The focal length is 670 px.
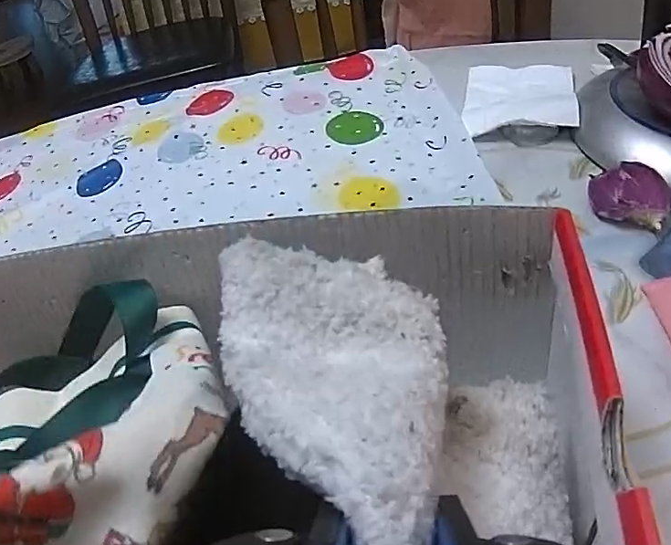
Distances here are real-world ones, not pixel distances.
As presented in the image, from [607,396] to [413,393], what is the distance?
62 millimetres

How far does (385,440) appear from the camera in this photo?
13.4cm

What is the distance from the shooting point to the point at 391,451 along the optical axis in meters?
0.13

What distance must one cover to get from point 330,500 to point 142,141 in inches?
19.00

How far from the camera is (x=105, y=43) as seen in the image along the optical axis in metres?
1.77

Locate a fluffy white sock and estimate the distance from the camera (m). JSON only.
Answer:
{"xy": [334, 377], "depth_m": 0.149}

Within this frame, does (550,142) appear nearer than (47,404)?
No

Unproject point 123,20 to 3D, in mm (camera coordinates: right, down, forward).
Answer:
(-606, -724, 1789)

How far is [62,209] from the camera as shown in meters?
0.50

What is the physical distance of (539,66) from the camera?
0.55 metres

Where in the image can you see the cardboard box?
[389, 249]

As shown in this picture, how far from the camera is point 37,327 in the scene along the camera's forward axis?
28.7 centimetres

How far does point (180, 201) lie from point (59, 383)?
239mm

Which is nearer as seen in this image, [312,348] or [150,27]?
[312,348]

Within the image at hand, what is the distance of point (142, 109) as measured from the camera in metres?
0.60

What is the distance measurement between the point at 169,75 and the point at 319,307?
1444 millimetres

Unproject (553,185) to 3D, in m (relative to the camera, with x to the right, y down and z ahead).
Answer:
(0.141, -0.059, 0.428)

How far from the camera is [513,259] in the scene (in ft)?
0.82

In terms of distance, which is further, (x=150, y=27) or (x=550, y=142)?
(x=150, y=27)
